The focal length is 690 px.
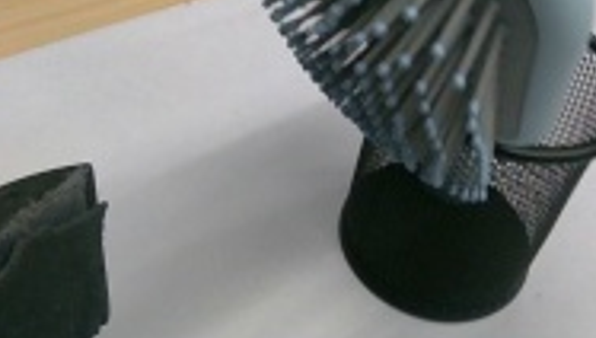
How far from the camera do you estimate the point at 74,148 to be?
0.31 metres

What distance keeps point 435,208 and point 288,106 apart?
0.13 m

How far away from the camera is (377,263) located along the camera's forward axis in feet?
0.88

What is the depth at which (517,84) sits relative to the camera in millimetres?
143

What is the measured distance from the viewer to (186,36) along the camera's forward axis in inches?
14.63

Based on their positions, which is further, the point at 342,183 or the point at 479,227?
the point at 342,183

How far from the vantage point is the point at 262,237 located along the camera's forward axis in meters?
0.29

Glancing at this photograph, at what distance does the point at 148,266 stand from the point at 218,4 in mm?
178

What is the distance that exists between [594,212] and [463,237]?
117 millimetres

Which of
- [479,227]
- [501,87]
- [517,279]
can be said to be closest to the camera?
[501,87]

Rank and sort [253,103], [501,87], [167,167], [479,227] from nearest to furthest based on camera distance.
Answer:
1. [501,87]
2. [479,227]
3. [167,167]
4. [253,103]

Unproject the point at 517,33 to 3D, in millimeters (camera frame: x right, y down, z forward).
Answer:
(43, -27, 132)

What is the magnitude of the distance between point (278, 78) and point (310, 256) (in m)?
0.11

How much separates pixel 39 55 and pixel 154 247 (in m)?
0.13

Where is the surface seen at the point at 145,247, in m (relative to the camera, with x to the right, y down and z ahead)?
(-0.059, 0.030, 0.280)

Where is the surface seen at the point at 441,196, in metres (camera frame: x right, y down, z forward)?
(0.049, 0.009, 0.232)

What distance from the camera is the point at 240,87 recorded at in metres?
0.35

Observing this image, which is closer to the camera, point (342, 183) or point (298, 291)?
point (298, 291)

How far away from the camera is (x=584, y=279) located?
294 mm

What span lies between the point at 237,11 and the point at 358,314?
0.651 ft

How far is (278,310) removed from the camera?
267mm

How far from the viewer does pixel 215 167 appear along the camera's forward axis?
1.023 ft
